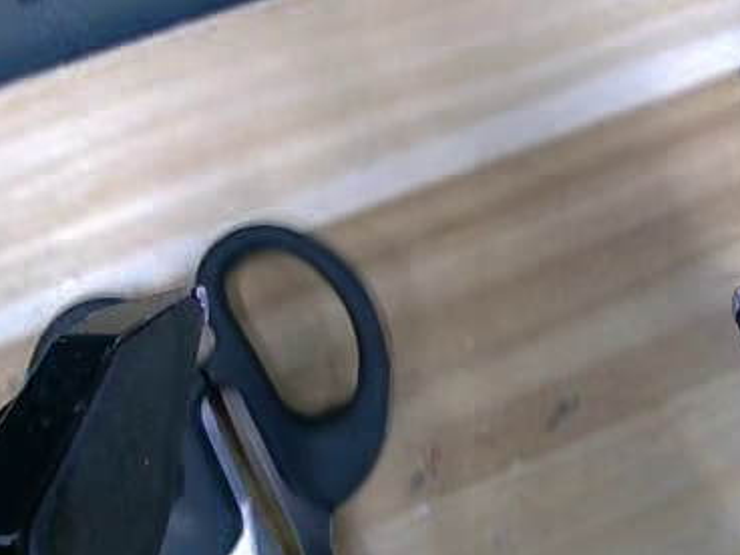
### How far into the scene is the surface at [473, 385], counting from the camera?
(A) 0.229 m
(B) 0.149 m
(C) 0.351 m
B

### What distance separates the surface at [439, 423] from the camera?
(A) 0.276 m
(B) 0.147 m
B

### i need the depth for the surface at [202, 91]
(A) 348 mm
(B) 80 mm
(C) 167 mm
C

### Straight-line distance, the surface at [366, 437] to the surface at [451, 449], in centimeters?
1.6 cm

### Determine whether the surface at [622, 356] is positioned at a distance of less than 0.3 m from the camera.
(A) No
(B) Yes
B

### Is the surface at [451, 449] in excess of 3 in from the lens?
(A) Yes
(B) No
A

